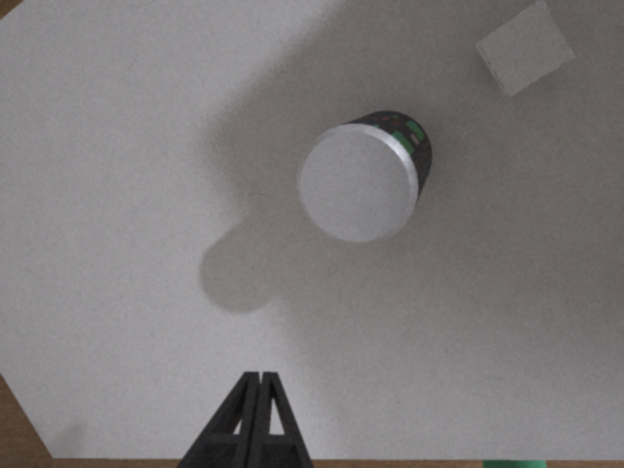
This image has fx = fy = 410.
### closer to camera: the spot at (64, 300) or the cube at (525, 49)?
The cube at (525, 49)

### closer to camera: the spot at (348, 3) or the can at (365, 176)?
The can at (365, 176)

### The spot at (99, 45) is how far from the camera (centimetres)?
39.1 centimetres

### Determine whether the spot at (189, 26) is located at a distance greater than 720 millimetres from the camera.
No

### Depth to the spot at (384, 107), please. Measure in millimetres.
322 millimetres

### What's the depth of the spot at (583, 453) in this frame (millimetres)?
366 millimetres

